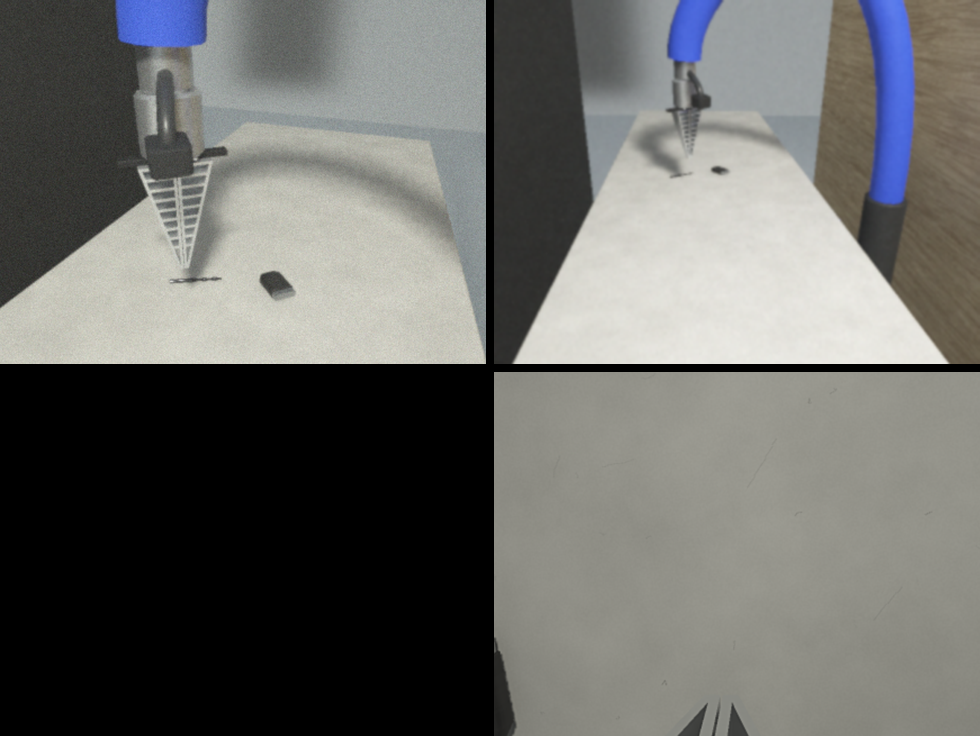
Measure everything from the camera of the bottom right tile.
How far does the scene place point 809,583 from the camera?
0.202m

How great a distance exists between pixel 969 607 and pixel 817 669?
0.213 feet

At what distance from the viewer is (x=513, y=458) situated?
0.204m

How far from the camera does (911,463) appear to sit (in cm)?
18.9

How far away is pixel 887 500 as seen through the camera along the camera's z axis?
19.3 cm

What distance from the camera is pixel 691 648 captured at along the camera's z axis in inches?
8.31

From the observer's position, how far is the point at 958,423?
185 millimetres

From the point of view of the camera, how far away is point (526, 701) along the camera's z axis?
222mm

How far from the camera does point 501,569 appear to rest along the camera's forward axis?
213 millimetres

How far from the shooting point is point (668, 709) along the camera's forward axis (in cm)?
21.7

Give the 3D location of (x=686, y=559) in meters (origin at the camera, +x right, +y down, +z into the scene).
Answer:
(-0.020, 0.002, 0.205)

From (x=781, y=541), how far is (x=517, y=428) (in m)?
0.115

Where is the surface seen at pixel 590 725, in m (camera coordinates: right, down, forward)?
(-0.062, 0.073, 0.222)

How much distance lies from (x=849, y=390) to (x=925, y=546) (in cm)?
6.7

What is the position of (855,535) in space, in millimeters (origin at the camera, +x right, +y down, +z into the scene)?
(47, -7, 196)
